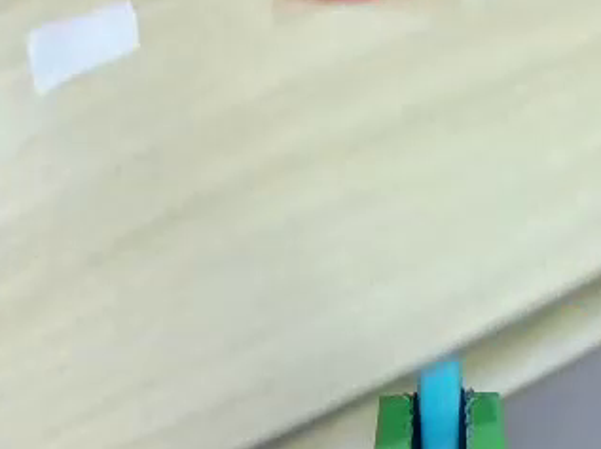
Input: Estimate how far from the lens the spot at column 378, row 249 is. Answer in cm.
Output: 13.7 cm
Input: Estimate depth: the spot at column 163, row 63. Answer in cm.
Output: 16.4 cm
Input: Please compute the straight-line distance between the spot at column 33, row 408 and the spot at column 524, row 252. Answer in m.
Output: 0.108 m
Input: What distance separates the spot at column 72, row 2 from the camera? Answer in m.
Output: 0.179 m
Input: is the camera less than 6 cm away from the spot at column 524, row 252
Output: No
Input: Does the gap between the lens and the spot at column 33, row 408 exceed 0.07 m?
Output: Yes
